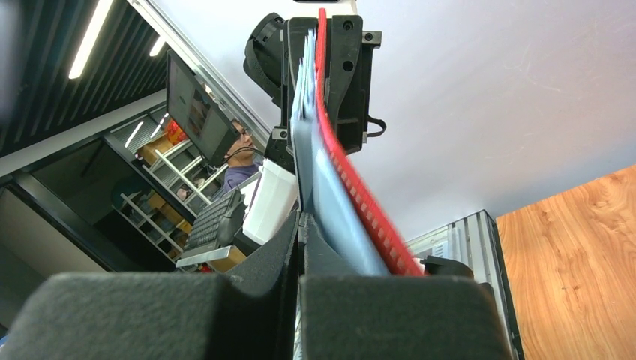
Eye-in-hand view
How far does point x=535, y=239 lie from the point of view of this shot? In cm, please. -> Estimated at 56.5 cm.
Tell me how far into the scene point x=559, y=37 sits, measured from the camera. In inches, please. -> Its depth is about 20.4 in.
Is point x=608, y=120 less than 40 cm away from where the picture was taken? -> no
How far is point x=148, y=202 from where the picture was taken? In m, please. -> Estimated at 4.428 m.
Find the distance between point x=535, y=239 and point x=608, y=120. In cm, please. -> My estimate is 23.9 cm.
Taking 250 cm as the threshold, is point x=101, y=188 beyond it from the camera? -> yes
